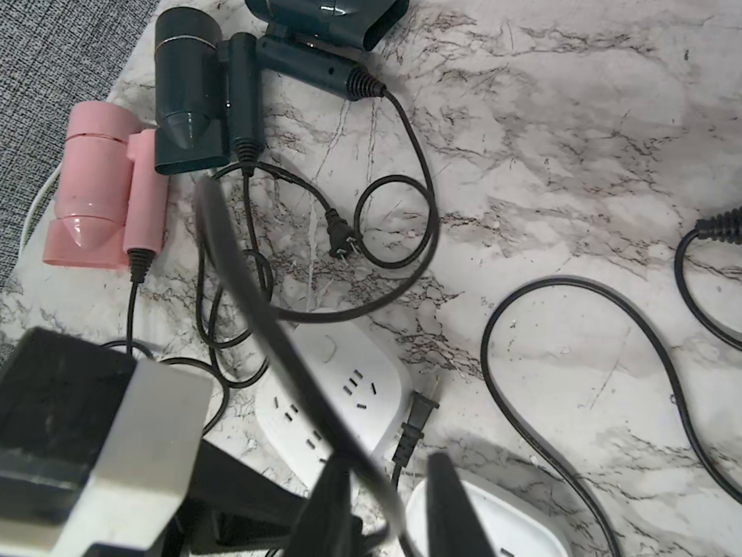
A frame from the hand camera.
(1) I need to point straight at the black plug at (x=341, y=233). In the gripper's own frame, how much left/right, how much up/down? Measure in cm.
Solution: To line the gripper up with the black plug at (x=341, y=233) in its own frame, it should move 4.1cm to the left and 7.4cm down.
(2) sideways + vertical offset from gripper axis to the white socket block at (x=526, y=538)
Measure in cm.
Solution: Move the gripper 7.5cm to the right and 16.3cm down.
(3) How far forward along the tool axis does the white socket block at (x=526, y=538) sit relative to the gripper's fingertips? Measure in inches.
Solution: Around 3.4in forward.
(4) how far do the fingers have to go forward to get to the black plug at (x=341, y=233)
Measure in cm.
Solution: 25.9cm forward.
